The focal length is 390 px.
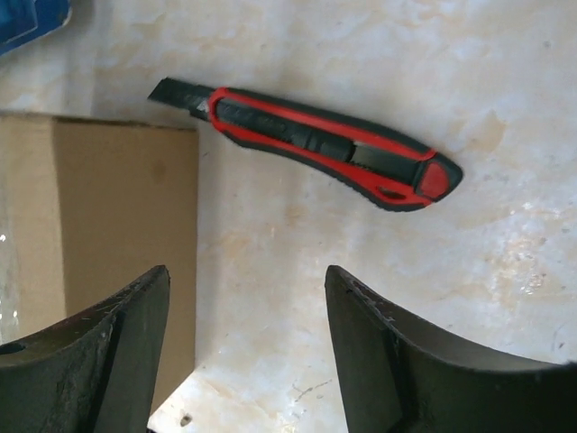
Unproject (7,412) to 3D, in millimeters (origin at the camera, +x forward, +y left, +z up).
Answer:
(57, 44, -31)

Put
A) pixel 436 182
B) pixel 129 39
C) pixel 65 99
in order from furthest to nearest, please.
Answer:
pixel 65 99, pixel 129 39, pixel 436 182

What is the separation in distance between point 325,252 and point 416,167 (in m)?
0.074

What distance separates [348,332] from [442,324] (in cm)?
13.1

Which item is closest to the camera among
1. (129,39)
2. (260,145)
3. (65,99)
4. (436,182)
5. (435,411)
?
(435,411)

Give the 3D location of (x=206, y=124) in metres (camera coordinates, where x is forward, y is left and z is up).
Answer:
(0.252, 0.054, 0.060)

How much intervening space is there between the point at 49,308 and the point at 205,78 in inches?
6.41

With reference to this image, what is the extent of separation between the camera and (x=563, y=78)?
7.71 inches

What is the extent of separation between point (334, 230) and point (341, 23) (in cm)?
11.8

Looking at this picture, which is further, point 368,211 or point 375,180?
point 368,211

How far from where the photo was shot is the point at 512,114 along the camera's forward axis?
0.669 feet

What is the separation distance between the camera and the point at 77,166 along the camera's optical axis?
0.156m

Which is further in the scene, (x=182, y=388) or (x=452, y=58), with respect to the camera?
(x=182, y=388)

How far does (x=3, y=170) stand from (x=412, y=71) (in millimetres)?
201

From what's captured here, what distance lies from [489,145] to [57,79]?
29.4 cm

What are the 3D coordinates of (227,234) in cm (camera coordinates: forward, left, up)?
(26.1, 4.1, -1.2)

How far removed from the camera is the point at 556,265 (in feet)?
0.688

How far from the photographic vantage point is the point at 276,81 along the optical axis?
9.23 inches

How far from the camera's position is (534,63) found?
19.8 centimetres

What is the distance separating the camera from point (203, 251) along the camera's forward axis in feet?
0.879

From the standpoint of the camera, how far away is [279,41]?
0.755ft

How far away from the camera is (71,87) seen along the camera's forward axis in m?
0.277

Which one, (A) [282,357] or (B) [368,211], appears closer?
(B) [368,211]
